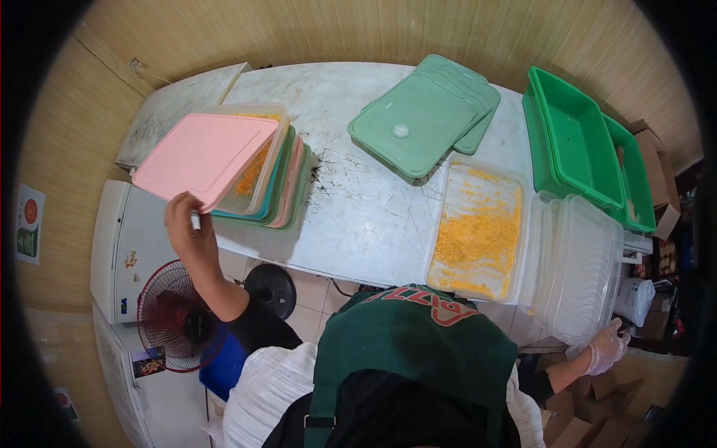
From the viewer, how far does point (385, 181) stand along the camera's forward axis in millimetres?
523

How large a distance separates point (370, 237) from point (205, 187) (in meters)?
0.347

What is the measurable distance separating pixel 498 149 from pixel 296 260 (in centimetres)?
58.6

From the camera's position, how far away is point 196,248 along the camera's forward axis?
0.725 ft

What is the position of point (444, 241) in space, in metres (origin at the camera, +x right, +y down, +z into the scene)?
(0.174, 0.032, 0.465)

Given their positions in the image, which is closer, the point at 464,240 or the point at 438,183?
the point at 464,240

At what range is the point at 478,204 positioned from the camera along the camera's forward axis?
1.593 ft

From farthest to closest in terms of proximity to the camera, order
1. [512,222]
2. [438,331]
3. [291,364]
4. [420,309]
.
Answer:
[512,222], [420,309], [438,331], [291,364]

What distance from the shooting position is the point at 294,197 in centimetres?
48.4

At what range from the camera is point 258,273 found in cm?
137.6

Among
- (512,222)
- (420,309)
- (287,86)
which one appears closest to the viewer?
(420,309)

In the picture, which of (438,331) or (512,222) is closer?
(438,331)

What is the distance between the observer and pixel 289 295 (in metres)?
1.316

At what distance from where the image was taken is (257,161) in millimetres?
368

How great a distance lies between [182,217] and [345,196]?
1.200ft

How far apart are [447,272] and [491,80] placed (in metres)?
0.762

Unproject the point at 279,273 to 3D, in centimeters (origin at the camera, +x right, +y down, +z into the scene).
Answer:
(-53.0, 30.0, 136.3)

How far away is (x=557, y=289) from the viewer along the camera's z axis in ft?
1.031

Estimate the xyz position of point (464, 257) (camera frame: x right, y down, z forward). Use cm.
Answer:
(21.8, 6.7, 45.7)

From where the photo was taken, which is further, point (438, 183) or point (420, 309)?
point (438, 183)

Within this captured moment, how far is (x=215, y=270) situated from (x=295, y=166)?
0.934ft

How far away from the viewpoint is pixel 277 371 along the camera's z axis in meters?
0.189

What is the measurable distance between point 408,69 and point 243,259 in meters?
1.496
